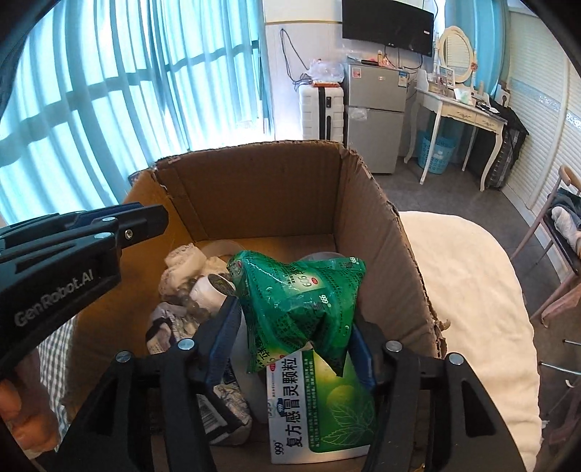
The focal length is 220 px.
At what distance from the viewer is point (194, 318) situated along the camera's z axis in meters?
0.174

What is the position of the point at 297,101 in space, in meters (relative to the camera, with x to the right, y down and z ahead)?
(0.059, -1.089, 1.465)

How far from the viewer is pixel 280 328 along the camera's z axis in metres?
0.092

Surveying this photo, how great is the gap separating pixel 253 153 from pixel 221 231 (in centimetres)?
13.1

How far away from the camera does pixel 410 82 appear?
46.69 inches

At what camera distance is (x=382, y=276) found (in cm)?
15.2

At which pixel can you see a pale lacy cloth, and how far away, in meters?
[182, 261], 0.206 meters

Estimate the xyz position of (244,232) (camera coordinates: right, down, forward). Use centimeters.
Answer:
(-6.2, -1.5, 30.4)

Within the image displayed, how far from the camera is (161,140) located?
4.965ft

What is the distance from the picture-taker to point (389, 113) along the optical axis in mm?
1148

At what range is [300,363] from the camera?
14.2 cm

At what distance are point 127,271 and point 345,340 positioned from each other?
0.187m

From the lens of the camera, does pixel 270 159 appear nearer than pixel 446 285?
Yes

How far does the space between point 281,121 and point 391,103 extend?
0.871 metres

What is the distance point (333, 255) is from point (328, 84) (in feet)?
4.218

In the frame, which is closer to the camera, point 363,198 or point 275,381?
point 275,381

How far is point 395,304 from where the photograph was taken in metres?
0.130

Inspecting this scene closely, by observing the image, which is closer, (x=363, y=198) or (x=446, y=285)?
(x=363, y=198)

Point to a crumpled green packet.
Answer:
(301,301)

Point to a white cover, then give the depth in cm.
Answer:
(472,276), 24.9 cm
